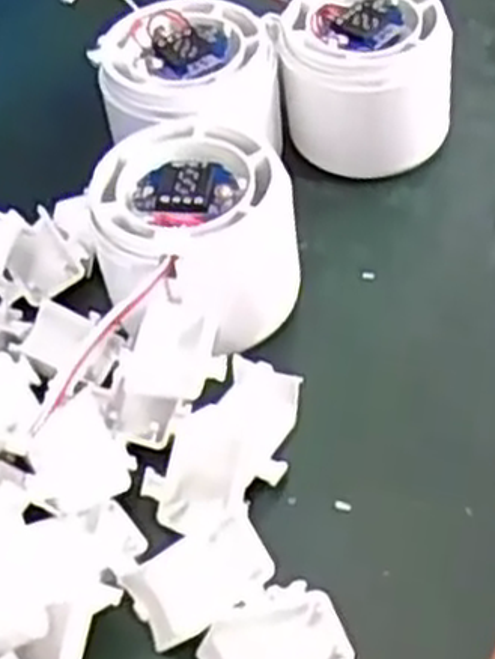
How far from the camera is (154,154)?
0.32 meters

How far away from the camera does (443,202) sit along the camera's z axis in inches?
14.32

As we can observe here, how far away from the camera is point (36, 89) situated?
41.2 cm

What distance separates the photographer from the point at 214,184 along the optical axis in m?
0.31

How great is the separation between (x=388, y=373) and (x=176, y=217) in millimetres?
78

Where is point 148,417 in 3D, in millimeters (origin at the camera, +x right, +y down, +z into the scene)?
(-27, 24, 310)

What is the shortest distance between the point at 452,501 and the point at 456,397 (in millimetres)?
35

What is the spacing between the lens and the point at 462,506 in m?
0.29

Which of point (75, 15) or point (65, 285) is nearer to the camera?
point (65, 285)

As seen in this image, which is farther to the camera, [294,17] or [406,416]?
[294,17]

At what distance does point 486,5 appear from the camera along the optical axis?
0.43 metres

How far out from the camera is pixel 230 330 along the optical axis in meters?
0.31

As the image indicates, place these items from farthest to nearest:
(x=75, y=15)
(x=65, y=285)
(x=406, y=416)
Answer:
1. (x=75, y=15)
2. (x=65, y=285)
3. (x=406, y=416)

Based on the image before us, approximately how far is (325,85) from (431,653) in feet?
0.58

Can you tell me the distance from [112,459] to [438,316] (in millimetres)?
107

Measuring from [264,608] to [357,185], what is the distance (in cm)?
16.0

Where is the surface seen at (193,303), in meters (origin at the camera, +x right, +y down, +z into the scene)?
(-0.015, -0.008, 0.303)

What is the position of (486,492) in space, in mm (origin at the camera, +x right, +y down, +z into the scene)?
(64, 44, 288)

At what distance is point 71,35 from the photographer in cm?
40.6

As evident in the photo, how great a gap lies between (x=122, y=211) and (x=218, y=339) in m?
0.05

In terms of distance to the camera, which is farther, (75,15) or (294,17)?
(75,15)

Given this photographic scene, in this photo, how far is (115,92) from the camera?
34.2 cm

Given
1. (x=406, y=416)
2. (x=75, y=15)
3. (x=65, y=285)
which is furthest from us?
(x=75, y=15)
